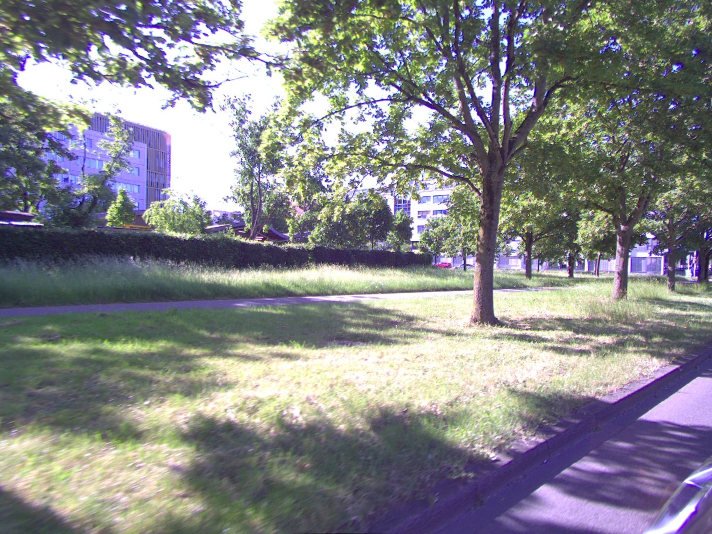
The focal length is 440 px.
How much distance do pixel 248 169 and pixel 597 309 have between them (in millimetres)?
26937

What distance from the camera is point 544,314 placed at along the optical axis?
39.3 feet

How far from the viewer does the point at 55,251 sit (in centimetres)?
2072

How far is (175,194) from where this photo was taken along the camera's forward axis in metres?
31.2

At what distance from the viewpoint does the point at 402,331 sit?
8692 millimetres

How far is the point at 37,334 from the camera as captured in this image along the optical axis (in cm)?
700

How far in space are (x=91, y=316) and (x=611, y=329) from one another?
34.7 ft

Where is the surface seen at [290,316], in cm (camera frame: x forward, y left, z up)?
(1025, 153, -111)

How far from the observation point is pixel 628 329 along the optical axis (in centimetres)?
929

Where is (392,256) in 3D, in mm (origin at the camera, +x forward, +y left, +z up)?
(49786, -4101, 1086)

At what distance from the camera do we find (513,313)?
1188 cm

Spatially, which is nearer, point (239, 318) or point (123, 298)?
point (239, 318)

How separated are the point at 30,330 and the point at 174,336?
2.29 meters

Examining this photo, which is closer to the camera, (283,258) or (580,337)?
(580,337)

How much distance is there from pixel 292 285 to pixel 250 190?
22.3m

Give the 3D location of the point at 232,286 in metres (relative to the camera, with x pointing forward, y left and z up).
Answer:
(14.79, 4.18, -0.65)

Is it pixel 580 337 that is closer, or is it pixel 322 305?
pixel 580 337

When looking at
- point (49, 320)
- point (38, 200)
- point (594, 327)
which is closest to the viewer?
point (49, 320)

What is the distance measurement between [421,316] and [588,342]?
3992 mm

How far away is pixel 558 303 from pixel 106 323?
1195cm

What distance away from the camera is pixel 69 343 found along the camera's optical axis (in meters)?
6.58

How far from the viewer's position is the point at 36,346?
621 centimetres

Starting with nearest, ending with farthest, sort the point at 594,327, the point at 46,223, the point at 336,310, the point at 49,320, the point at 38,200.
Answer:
the point at 49,320 < the point at 594,327 < the point at 336,310 < the point at 46,223 < the point at 38,200
